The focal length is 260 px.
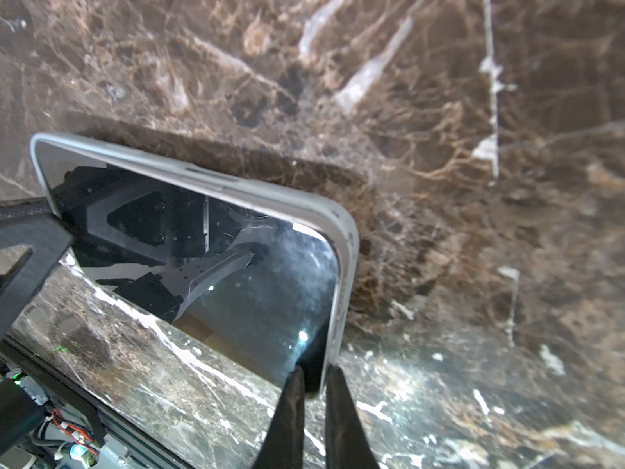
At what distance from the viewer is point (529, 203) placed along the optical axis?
62 millimetres

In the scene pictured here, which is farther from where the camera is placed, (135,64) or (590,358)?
(135,64)

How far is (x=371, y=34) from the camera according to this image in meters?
0.062

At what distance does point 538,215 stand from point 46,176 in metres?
0.182

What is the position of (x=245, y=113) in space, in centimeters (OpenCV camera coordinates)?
(-2.1, -3.6, 8.3)

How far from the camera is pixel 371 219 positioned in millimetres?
80

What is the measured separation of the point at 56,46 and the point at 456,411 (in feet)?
0.657

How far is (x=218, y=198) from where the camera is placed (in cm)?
7.7

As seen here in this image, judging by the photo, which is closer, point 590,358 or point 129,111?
point 590,358

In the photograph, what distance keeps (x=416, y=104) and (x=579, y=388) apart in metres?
0.088

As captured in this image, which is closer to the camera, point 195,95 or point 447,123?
point 447,123

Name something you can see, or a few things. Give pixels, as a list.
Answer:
- phone (265, 293)

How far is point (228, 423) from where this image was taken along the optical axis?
0.567ft

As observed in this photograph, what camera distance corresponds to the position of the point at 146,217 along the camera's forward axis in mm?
98

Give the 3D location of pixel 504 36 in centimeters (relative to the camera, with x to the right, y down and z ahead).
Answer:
(3.9, -3.8, 5.3)

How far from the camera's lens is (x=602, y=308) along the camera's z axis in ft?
0.211

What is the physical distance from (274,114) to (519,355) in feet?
0.327

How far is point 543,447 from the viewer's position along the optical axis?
0.283 feet
